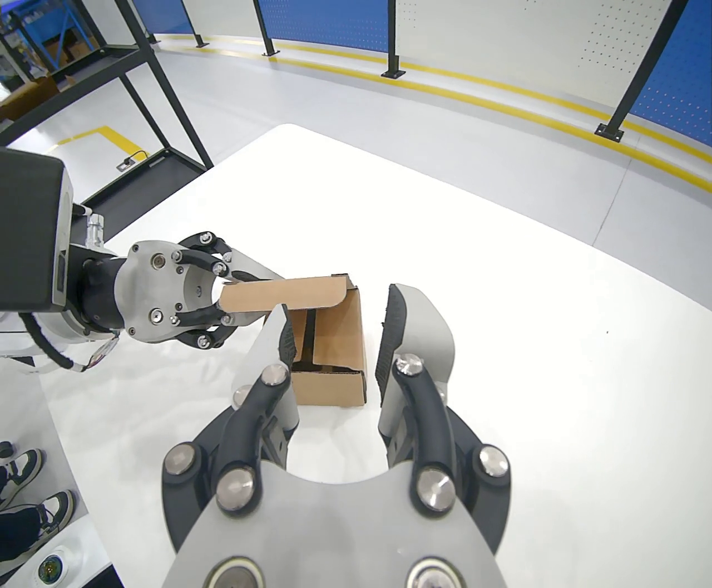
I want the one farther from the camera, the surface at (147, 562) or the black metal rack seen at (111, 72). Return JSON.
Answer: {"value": "black metal rack seen at (111, 72)"}
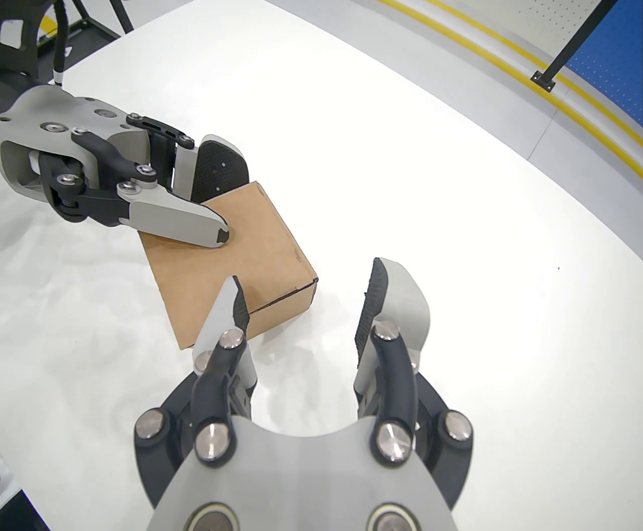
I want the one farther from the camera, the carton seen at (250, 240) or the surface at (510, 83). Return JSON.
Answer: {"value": "surface at (510, 83)"}
